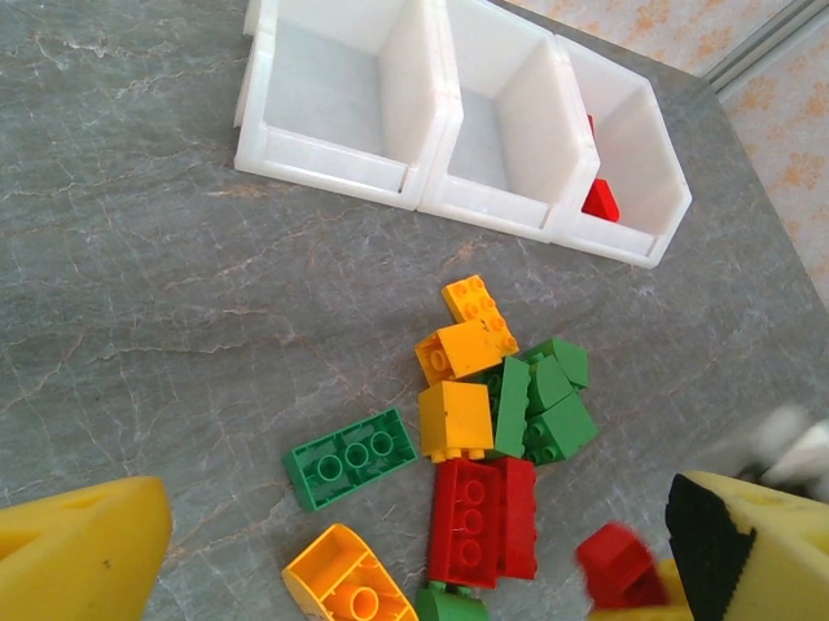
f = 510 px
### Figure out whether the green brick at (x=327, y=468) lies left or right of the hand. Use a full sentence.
In the photo, the green brick at (x=327, y=468) is found to the left of the gripper.

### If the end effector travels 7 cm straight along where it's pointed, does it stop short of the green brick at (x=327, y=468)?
Yes.

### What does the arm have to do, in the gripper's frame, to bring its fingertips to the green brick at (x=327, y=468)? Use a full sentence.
Using the gripper's own axes, the move from the fingertips to the green brick at (x=327, y=468) is 4.6 cm to the left, 11.7 cm down and 13.3 cm forward.

